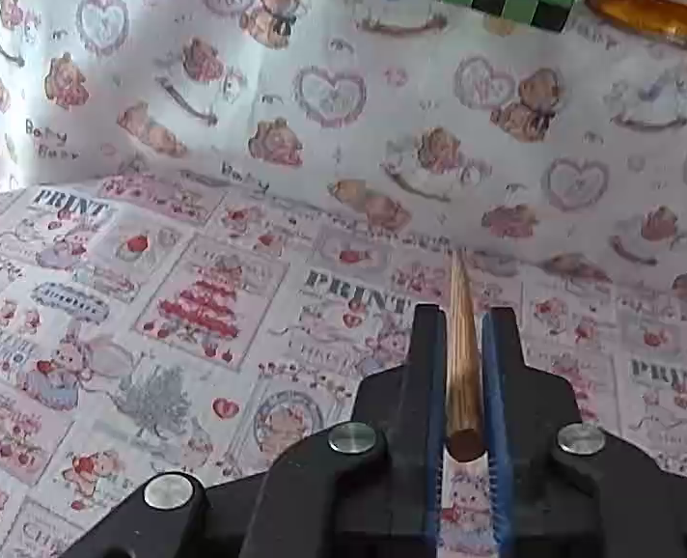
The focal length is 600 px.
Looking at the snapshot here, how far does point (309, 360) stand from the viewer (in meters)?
0.265

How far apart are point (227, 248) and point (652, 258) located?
0.789 ft

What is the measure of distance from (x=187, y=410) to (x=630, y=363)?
0.221 meters

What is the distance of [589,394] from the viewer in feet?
0.888

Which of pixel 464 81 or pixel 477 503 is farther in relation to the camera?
pixel 464 81

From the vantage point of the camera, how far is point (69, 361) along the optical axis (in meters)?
0.239

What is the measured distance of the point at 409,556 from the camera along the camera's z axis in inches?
2.76

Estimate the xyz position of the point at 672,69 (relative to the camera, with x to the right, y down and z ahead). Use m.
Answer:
(0.155, -0.097, 0.237)

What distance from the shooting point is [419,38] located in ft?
0.830

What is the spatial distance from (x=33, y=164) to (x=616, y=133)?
13.57 inches

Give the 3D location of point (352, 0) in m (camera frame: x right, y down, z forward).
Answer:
(0.001, -0.125, 0.248)

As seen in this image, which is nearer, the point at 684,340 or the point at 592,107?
the point at 592,107

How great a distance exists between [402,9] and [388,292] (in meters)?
0.140

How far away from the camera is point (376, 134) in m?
0.288

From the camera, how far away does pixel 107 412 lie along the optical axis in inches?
8.92

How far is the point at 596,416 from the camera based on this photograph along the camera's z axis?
0.854ft

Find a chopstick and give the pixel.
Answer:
(461, 356)

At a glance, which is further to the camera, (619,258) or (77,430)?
(619,258)
